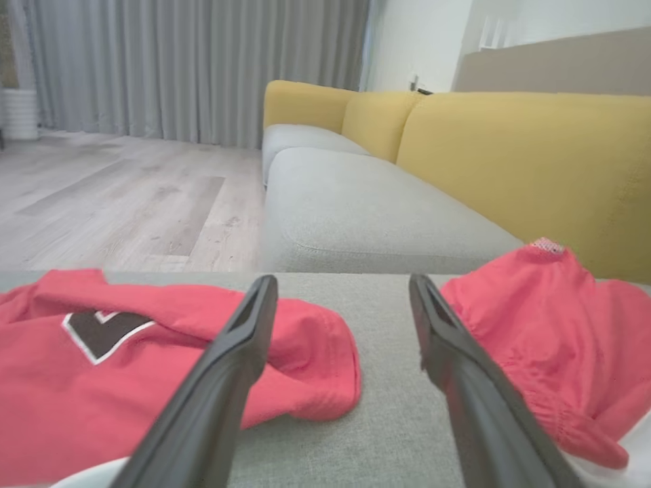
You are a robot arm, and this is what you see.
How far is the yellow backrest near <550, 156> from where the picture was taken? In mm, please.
752 millimetres.
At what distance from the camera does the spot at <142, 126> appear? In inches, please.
125.5 inches.
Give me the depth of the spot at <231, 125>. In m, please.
3.340 metres.
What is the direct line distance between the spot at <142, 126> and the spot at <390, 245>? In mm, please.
3348 millimetres.
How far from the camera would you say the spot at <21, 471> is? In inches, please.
5.4 inches.
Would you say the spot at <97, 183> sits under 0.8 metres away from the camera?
No.
